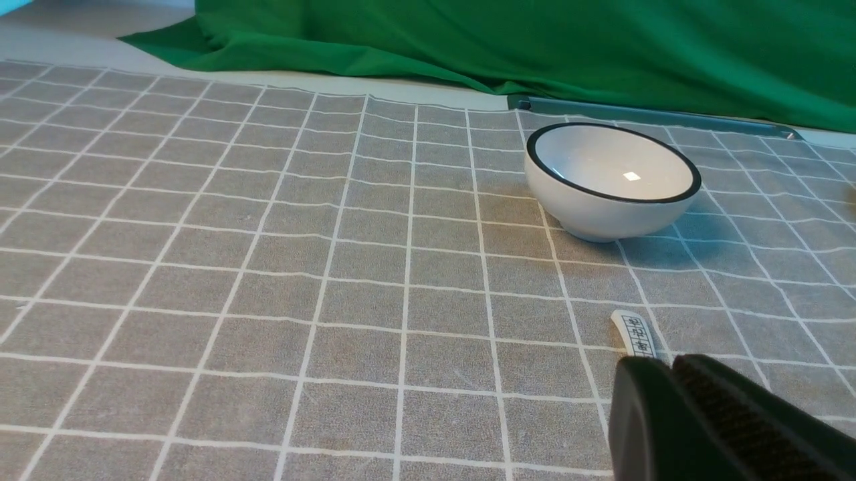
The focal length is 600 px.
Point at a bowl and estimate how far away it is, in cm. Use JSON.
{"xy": [613, 182], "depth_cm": 43.7}
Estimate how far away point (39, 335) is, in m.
0.297
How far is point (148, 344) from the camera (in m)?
0.299
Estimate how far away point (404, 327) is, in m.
0.327
